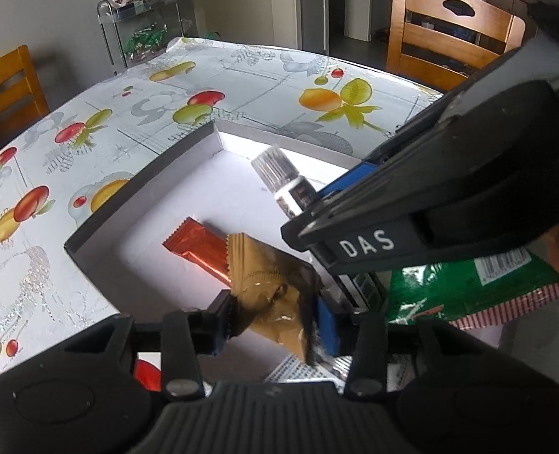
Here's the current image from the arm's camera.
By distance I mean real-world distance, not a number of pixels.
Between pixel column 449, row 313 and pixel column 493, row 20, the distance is 92.9cm.
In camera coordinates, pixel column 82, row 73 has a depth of 107.9cm.
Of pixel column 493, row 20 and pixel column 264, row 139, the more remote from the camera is pixel column 493, row 20.
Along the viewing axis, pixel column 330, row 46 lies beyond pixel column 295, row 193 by 244.6cm.
